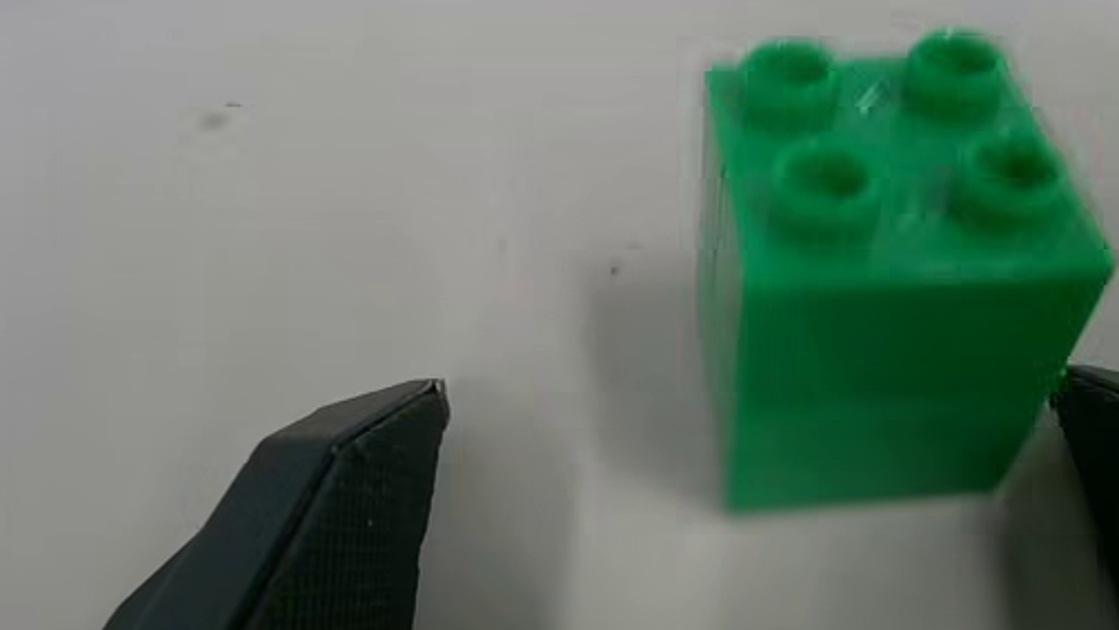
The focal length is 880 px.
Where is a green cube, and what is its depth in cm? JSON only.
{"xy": [906, 266], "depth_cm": 7.1}
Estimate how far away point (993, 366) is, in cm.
7.9
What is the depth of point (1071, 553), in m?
0.09
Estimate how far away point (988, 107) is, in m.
0.08
